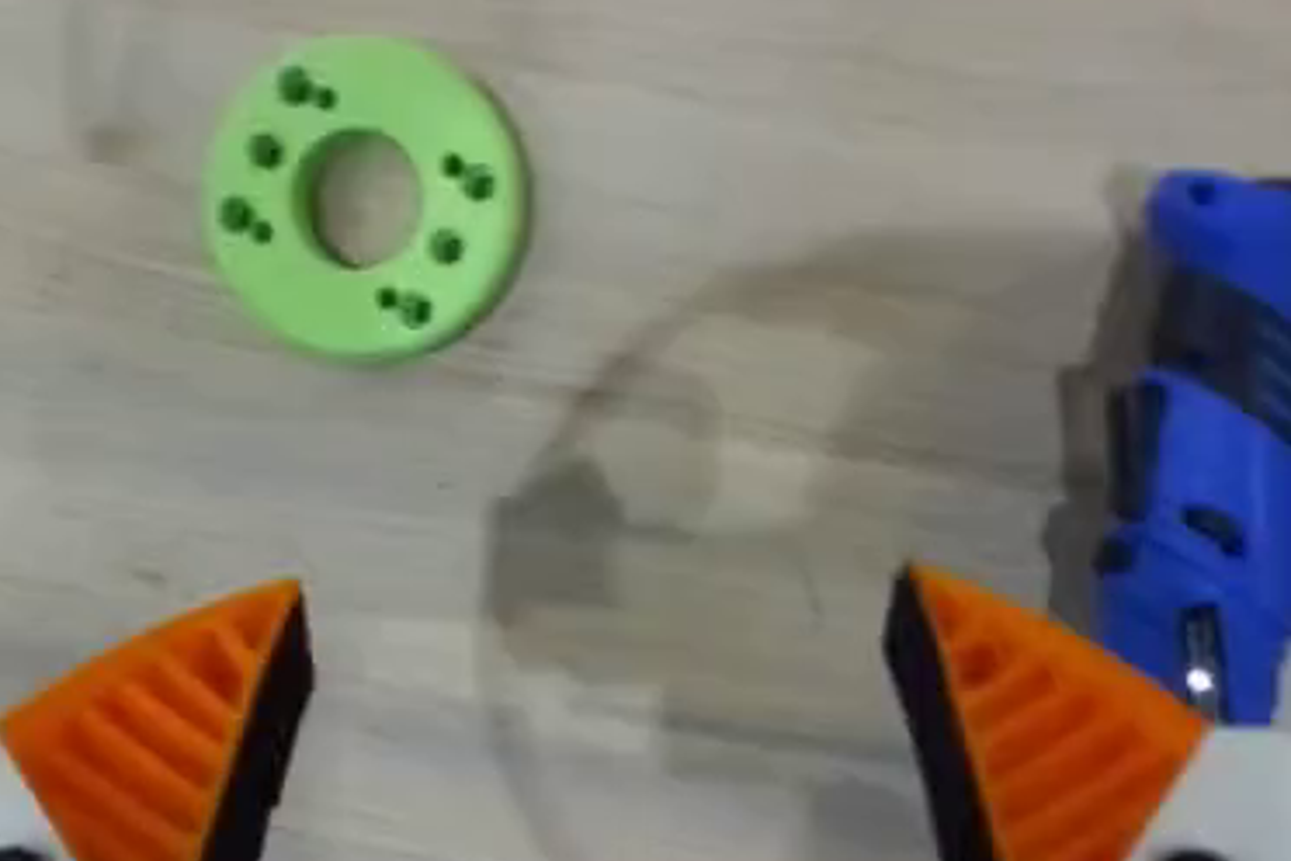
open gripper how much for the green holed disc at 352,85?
9cm
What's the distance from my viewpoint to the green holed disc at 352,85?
35cm
